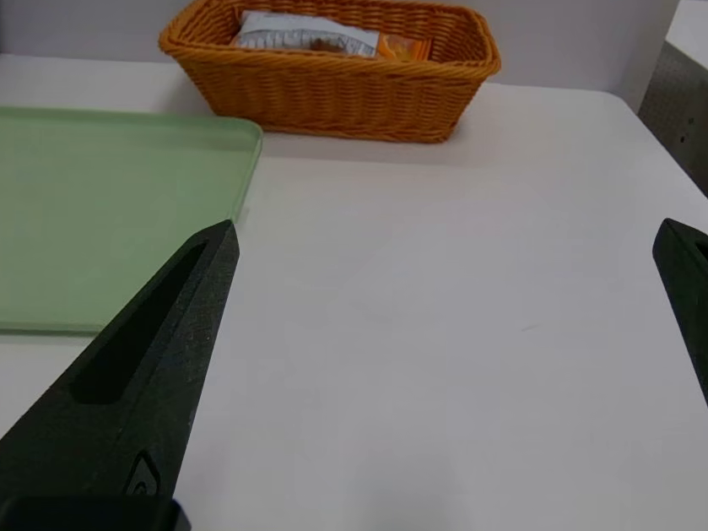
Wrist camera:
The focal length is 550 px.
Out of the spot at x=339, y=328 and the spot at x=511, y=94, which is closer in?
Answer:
The spot at x=339, y=328.
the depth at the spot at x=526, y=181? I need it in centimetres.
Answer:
47.9 centimetres.
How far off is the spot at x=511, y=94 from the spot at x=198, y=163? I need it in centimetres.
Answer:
37.2 centimetres.
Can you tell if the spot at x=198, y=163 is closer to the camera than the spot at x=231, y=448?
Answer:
No.
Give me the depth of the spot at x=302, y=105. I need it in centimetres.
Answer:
49.8 centimetres.
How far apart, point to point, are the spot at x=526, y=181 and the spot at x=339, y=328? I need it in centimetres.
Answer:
24.4 centimetres.
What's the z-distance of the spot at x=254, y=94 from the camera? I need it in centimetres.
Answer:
49.6 centimetres.
